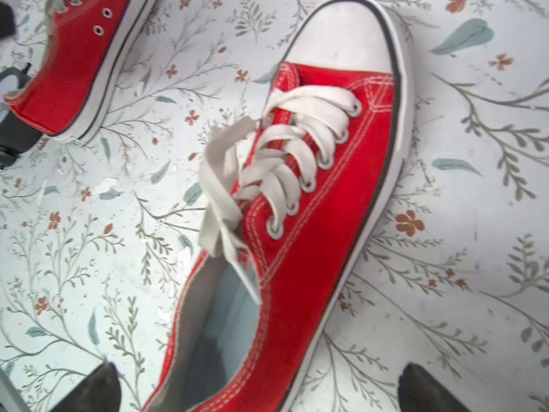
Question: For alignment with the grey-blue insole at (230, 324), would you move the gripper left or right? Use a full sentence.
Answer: Measured against the claw, the grey-blue insole at (230, 324) lies left.

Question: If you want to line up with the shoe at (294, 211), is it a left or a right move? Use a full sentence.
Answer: Relative to the gripper, the shoe at (294, 211) is on the right.

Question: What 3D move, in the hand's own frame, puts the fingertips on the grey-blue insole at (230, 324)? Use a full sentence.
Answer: Using the gripper's own axes, the move from the fingertips to the grey-blue insole at (230, 324) is 1.5 cm to the left, 2.9 cm down and 4.9 cm forward.

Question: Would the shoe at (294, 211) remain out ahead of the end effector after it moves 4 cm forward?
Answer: yes

